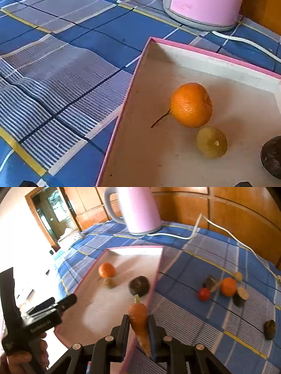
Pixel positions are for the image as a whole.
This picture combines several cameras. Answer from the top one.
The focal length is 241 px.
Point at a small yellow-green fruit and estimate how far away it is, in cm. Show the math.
Position in the image: (211, 142)
Opposite edges: (211, 126), (211, 158)
Size in pixels = 158 - 126 = 32 px
True size ~ 2.7 cm
Depth = focal length * true size / size in pixels = 241 * 2.7 / 32 = 20.3 cm
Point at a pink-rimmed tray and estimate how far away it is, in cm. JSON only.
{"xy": [125, 113], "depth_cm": 20.3}
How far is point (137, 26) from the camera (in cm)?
36.7
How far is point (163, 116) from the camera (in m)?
0.229
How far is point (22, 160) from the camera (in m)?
0.180
